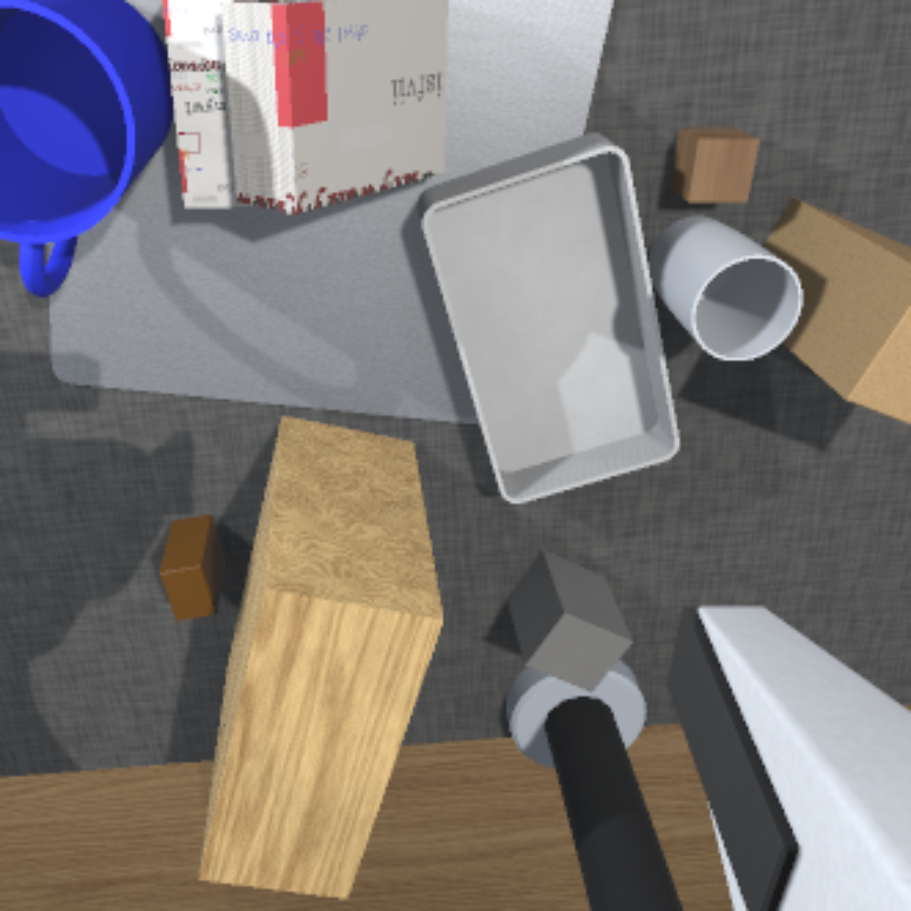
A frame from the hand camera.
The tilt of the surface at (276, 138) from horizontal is 43°.
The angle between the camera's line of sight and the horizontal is 62°.
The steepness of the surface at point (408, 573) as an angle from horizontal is 90°.
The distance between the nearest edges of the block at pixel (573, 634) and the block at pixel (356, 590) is 87 mm.
